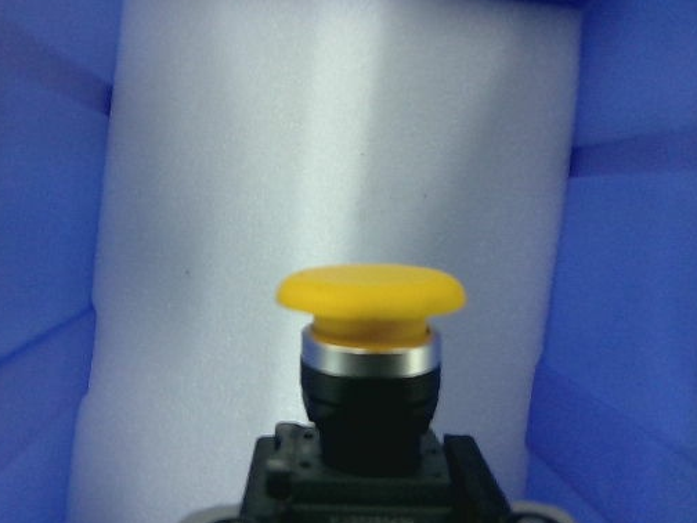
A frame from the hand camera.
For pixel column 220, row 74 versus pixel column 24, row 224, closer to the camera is pixel column 24, row 224.
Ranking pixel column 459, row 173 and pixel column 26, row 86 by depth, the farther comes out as pixel column 459, row 173.
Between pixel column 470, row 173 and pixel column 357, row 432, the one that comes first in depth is pixel column 357, row 432.
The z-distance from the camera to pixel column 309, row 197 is 243 mm.
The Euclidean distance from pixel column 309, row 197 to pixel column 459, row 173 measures 58 mm.
